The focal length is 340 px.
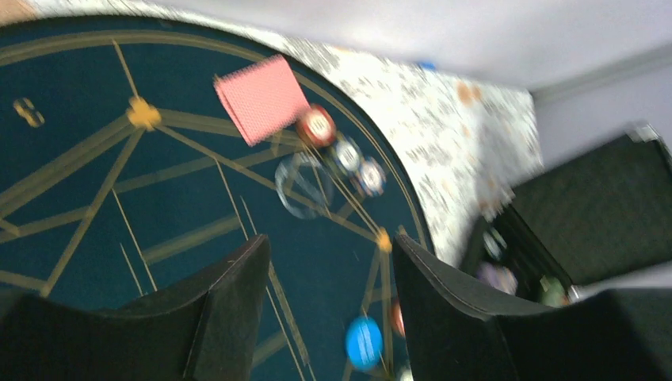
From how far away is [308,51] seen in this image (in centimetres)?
40.4

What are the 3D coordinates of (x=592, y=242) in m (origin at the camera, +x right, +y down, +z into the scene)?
(0.431, 0.082, 0.570)

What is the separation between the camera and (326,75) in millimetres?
414

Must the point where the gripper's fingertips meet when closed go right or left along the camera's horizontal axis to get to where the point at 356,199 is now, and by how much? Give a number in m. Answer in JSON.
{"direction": "right", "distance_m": 0.024}

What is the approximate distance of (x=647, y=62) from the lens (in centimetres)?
61.0

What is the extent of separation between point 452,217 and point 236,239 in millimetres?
337

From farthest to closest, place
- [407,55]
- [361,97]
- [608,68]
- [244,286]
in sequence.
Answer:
1. [608,68]
2. [407,55]
3. [361,97]
4. [244,286]

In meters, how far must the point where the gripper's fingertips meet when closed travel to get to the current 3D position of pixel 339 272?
0.246

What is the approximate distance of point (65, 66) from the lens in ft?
0.853

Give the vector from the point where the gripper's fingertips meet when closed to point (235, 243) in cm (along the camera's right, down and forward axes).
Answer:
(-9.4, 2.8, 17.2)

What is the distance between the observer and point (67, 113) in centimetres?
25.7

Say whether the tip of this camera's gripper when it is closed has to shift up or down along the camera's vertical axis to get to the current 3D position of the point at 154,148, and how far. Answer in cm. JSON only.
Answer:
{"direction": "up", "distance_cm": 5.7}

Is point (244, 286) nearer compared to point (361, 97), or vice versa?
point (244, 286)

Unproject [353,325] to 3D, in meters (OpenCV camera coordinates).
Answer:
(0.018, 0.148, 0.385)

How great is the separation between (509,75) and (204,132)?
56.7 centimetres

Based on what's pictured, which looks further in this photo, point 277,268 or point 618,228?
point 618,228

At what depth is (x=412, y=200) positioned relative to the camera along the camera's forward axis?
46.7 cm

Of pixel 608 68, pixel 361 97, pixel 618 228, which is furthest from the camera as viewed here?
pixel 608 68

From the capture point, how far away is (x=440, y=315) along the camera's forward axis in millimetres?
82

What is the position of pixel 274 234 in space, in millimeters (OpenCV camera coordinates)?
(-64, 41, 345)

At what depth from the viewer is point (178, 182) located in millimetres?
298

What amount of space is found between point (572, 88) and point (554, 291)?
42.5cm

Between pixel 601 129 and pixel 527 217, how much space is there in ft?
0.999

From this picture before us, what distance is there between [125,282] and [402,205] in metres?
0.322

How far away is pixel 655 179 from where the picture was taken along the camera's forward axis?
18.57 inches

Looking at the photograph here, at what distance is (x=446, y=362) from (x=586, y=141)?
80.9 centimetres
